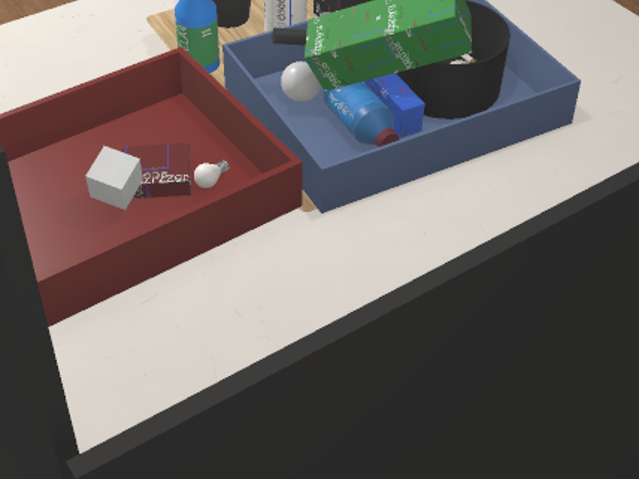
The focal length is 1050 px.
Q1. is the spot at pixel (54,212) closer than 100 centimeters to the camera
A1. Nope

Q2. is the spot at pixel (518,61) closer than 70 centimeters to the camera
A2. Nope

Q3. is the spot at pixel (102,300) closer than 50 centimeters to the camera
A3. Nope

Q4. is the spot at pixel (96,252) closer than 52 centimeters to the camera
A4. Nope

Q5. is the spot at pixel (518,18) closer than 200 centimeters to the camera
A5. Yep

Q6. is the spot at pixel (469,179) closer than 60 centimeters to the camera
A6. Nope

